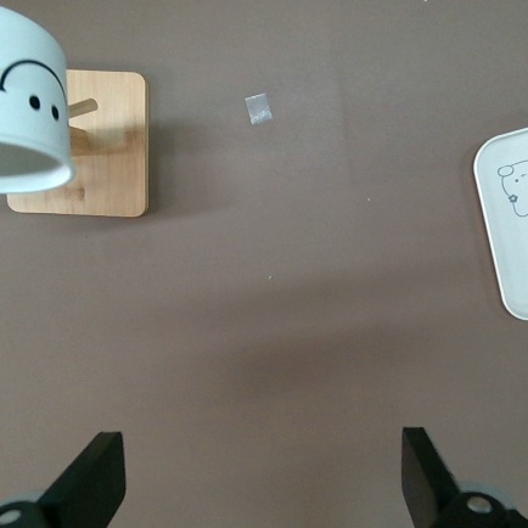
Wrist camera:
1. Teleop check — nudging the hand 21 centimeters forward, would it still be short of the small pale scrap at column 258, row 105? (Y/N)
Y
2. How far left/right must the TCP travel to sit in line with the small pale scrap at column 258, row 105, in cm? Reply in plain English.
In the left-right direction, the small pale scrap at column 258, row 105 is displaced from the claw by 3.2 centimeters to the left.
